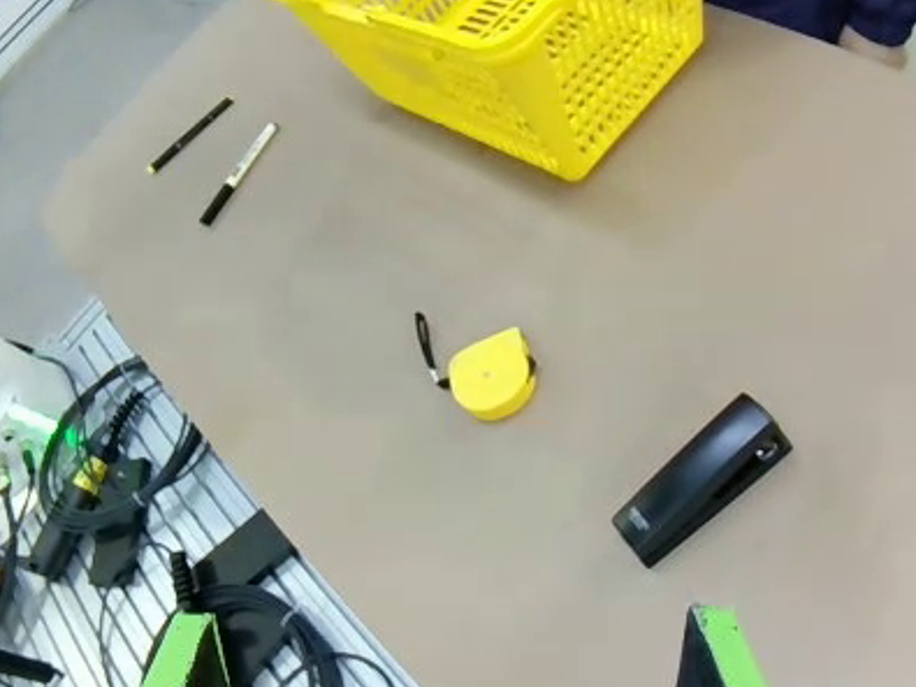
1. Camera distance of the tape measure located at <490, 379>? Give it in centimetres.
Around 59.0 cm.
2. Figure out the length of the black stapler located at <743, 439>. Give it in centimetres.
Roughly 11.2 cm at its longest.
